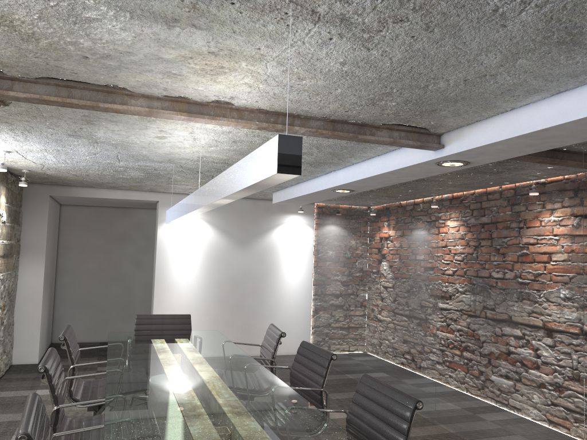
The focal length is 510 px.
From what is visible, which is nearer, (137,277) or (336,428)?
(336,428)

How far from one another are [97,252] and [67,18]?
6416 millimetres

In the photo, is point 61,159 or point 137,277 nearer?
point 61,159

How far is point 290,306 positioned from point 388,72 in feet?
17.7

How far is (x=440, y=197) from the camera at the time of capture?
4.51m

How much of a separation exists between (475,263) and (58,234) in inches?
234

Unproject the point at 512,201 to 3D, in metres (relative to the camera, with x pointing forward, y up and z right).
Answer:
(3.69, 0.14, 1.59)

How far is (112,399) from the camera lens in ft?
7.68

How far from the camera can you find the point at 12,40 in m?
1.87

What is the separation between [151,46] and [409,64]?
978 mm

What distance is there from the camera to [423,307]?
4.66 metres

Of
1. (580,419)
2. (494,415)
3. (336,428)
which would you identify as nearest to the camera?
(336,428)

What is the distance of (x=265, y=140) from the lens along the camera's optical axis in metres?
3.38

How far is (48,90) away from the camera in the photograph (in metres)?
2.34

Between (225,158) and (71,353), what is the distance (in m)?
1.80

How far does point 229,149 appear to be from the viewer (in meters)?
3.72

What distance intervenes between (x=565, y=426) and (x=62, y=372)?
119 inches

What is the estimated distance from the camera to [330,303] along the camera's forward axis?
662 cm

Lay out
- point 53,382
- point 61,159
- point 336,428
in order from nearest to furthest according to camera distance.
point 336,428, point 53,382, point 61,159

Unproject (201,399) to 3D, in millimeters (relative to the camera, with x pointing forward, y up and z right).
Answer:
(2380, -841, -431)

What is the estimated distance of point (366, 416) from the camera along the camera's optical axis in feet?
7.50

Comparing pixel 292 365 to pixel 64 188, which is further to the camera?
pixel 64 188

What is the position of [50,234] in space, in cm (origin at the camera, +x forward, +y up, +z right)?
(653, -19, -312)
